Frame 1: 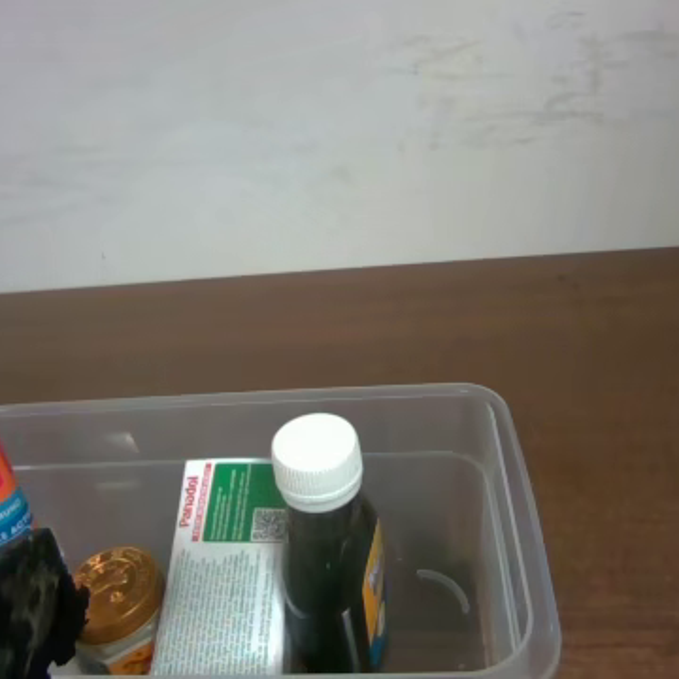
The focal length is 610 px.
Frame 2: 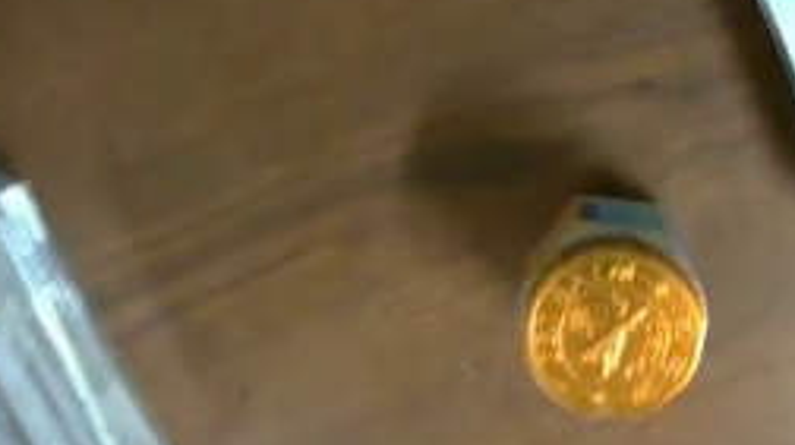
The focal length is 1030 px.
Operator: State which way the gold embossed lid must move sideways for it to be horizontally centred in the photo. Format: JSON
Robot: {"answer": "left"}
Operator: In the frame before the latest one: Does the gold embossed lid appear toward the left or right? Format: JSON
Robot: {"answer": "left"}
